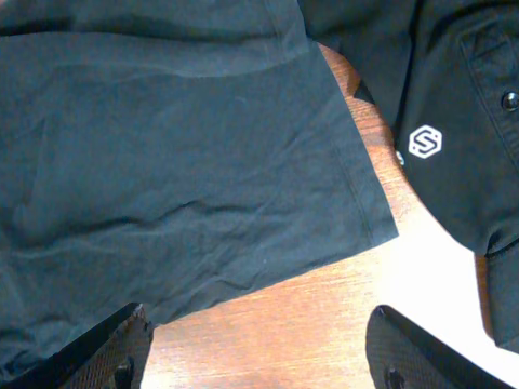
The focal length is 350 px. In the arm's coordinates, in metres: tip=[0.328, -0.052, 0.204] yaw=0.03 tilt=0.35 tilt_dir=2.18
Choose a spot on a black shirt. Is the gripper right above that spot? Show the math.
Black shirt: pixel (482, 70)
Going straight down, the gripper lands at: (307, 201)
Offset right in the image ≈ 0.117 m
Offset up in the image ≈ 0.098 m
Image right, in the arm's axes = (cos(yaw), sin(yaw)) = (cos(0.03), sin(0.03)) = (1.000, 0.030)
Image up, in the arm's axes = (-sin(yaw), cos(yaw)) = (-0.030, 1.000)
Move = offset right * image right + offset up * image up = 0.117 * (1.000, 0.030) + 0.098 * (-0.030, 1.000) = (0.114, 0.102) m
Target = tip + move = (0.328, -0.052) + (0.114, 0.102) = (0.442, 0.050) m
Length of the move = sqrt(0.114^2 + 0.102^2) = 0.153 m
Lined up (within 0.02 m)? 0.153 >= 0.02, so no
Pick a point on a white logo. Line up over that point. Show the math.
White logo: pixel (427, 136)
Going straight down, the gripper lands at: (307, 201)
Offset right in the image ≈ 0.088 m
Offset up in the image ≈ 0.054 m
Image right, in the arm's axes = (cos(yaw), sin(yaw)) = (cos(0.03), sin(0.03)) = (1.000, 0.030)
Image up, in the arm's axes = (-sin(yaw), cos(yaw)) = (-0.030, 1.000)
Move = offset right * image right + offset up * image up = 0.088 * (1.000, 0.030) + 0.054 * (-0.030, 1.000) = (0.086, 0.057) m
Target = tip + move = (0.328, -0.052) + (0.086, 0.057) = (0.414, 0.005) m
Length of the move = sqrt(0.086^2 + 0.057^2) = 0.103 m
Lined up before the move (within 0.02 m)? 0.103 >= 0.02, so no
